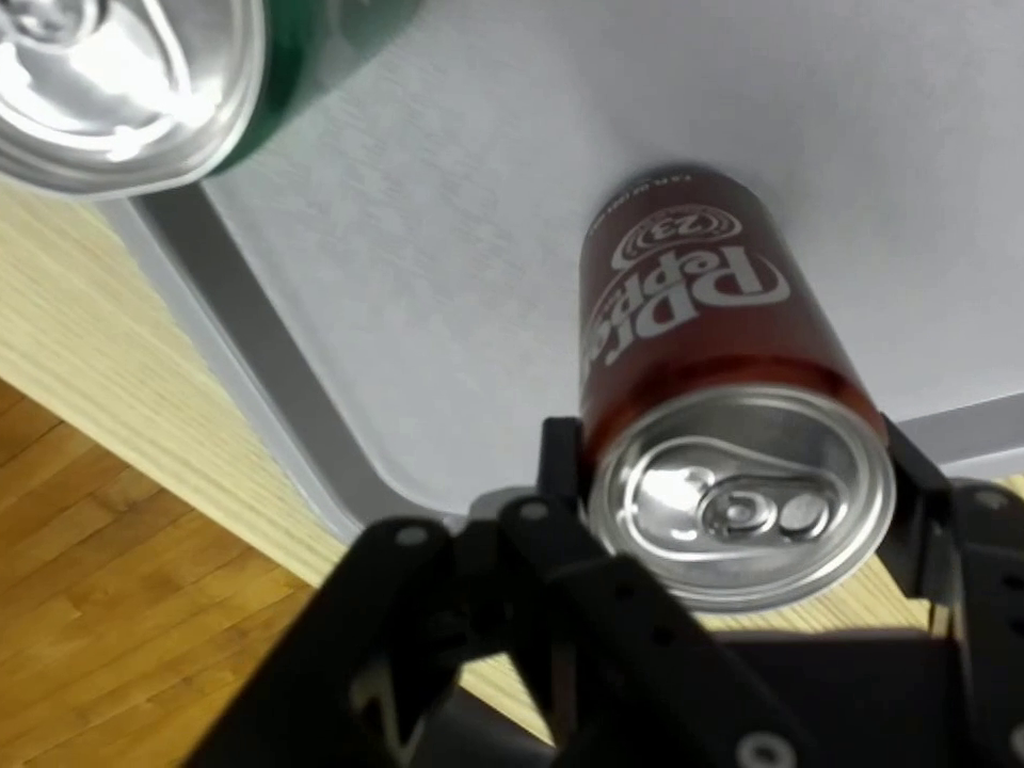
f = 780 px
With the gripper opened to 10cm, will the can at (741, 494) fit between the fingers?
yep

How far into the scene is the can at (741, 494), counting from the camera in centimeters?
around 13.9cm

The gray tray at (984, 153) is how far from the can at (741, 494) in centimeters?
around 12.8cm

